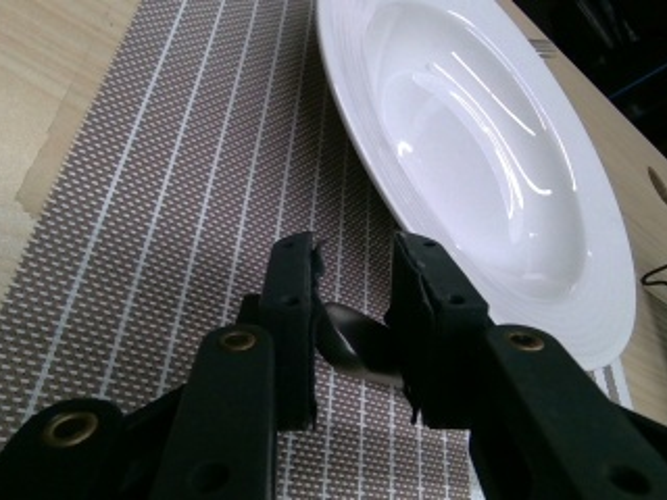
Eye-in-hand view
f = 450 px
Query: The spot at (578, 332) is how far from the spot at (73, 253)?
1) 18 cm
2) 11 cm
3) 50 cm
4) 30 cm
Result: 1
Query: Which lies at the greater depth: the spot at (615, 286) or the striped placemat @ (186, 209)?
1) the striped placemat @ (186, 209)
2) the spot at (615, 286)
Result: 2
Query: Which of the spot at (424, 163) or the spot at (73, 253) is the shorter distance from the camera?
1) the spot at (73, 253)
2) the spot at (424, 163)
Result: 1
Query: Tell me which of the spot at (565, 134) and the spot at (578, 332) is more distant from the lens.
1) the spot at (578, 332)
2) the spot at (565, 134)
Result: 2
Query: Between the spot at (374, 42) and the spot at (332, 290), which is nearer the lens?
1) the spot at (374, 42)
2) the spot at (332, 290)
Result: 2
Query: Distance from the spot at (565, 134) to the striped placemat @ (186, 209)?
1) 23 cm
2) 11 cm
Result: 1
